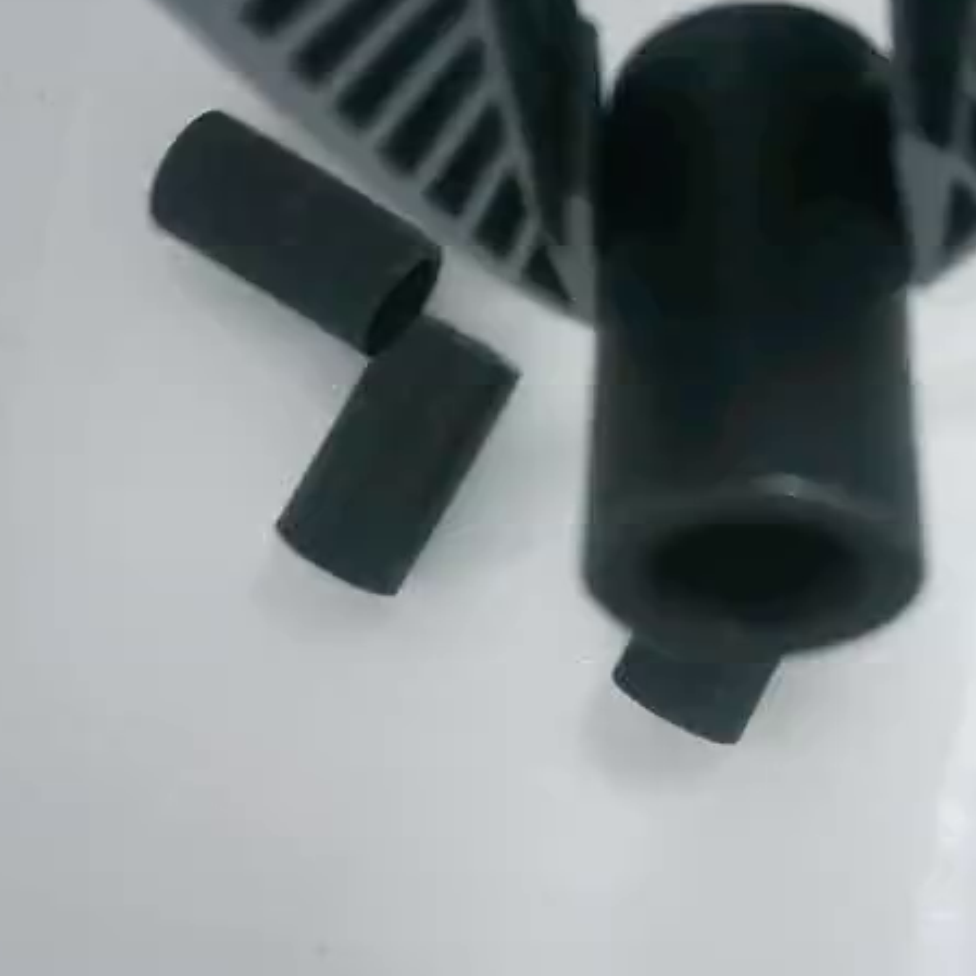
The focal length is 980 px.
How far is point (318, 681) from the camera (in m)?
0.261
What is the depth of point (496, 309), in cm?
26.1
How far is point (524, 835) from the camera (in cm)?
25.6
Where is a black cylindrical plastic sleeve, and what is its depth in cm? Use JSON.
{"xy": [381, 481], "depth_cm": 22.3}
